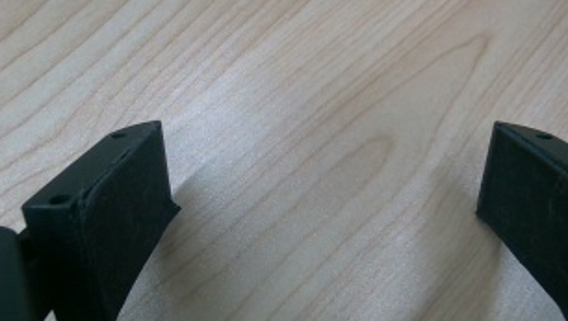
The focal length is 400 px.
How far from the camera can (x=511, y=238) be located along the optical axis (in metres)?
0.09

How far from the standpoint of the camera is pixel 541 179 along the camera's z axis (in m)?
0.08

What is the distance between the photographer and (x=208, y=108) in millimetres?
122

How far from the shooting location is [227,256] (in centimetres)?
10.4

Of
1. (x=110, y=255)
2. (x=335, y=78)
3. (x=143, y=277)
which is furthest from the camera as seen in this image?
(x=335, y=78)

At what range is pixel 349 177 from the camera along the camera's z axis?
0.11 m

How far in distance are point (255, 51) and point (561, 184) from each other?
0.09 meters

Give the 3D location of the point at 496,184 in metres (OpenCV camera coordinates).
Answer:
(0.049, 0.006, 0.090)

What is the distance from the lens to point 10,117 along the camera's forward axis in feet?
0.40

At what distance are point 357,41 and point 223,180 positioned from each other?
6.3 cm

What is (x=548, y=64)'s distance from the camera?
12.6 cm

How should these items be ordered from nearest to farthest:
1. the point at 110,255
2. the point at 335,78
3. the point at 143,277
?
the point at 110,255, the point at 143,277, the point at 335,78

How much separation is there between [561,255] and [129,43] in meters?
0.13

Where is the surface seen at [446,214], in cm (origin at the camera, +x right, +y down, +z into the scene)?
(4.4, 1.5, 10.7)

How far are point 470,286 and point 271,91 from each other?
0.08 metres

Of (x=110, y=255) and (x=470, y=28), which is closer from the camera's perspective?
(x=110, y=255)

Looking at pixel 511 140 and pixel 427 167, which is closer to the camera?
pixel 511 140

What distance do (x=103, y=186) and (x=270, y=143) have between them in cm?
5.5

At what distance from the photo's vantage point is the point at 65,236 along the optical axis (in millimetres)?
65

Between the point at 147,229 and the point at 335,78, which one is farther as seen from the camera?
the point at 335,78

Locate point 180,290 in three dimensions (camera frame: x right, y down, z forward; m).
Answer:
(-0.026, 0.032, 0.101)

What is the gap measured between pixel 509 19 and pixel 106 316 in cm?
14.6

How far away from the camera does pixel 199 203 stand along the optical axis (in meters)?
0.11
